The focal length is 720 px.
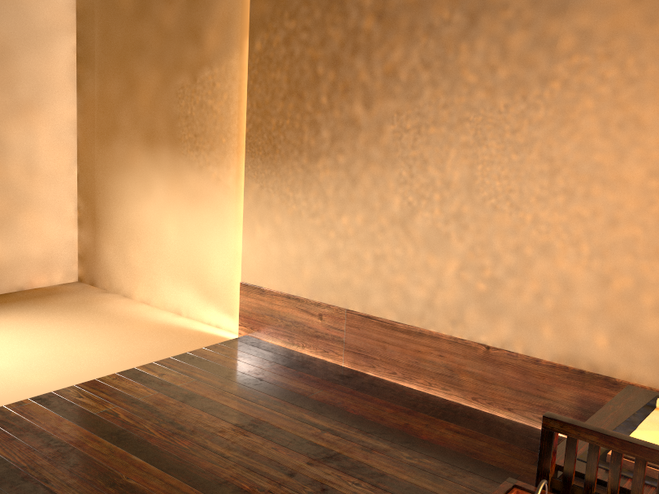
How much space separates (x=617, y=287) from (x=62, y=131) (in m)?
3.94

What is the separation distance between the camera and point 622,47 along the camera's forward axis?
9.40ft

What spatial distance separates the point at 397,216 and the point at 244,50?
4.70ft

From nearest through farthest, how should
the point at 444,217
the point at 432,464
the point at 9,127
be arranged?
1. the point at 432,464
2. the point at 444,217
3. the point at 9,127

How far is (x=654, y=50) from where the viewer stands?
9.17 feet

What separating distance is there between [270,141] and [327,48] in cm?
64

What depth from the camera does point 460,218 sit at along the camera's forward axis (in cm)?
339

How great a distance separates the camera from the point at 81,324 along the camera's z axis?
14.7 ft

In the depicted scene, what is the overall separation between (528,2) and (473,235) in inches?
41.0

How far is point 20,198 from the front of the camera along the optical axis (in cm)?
500

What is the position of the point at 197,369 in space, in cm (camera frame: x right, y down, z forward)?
(-68, 63, 374)

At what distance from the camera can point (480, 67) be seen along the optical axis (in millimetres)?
3241

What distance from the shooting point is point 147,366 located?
373 cm

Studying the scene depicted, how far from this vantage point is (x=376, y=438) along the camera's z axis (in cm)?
306

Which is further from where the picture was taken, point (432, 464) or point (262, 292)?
point (262, 292)

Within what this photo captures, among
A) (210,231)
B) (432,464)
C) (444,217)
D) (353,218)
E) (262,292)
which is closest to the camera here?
(432,464)

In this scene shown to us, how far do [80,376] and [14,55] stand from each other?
7.93 feet

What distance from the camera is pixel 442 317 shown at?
351 cm

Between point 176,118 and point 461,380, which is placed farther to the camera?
point 176,118

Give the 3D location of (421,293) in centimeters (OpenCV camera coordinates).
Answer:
(45, 23, 357)

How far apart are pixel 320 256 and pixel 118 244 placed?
74.3 inches

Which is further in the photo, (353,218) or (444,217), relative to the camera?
(353,218)

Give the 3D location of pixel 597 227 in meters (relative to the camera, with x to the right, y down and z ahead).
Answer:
(1.11, -0.08, 3.01)
